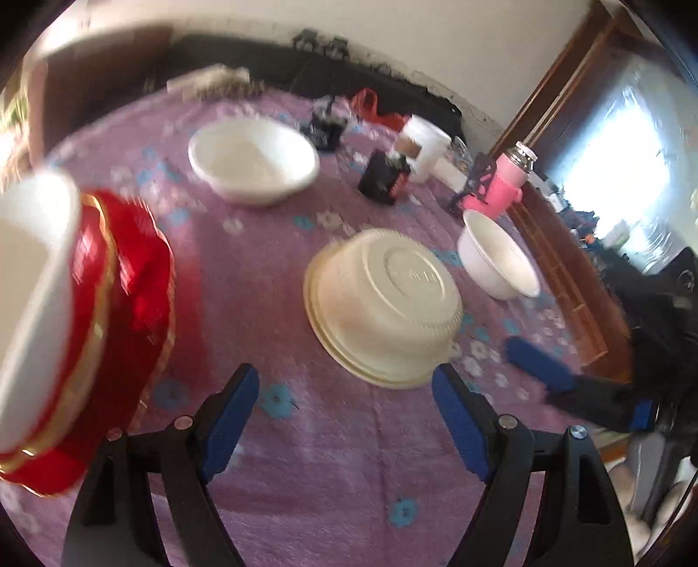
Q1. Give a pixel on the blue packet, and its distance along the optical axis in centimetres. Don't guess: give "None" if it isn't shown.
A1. None

Q2. What distance separates the purple flowered cloth @ <305, 457> from the spot at pixel <406, 90>? Don't guess: give "None" if it isn't shown.
A2. Around 160.1 cm

Q3. If you measured from the camera, how much farther would the pink-sleeved bottle @ <501, 187> be than the spot at pixel <302, 383>? Don't guess: give "None" if it isn't shown.
A3. Around 23.8 cm

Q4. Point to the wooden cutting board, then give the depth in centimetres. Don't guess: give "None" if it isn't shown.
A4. None

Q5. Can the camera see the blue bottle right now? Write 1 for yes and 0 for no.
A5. 0

Q6. Camera-to-cream ribbed bowl range? Don't guess: give "None" if it isn't shown.
A6. Around 17.2 cm

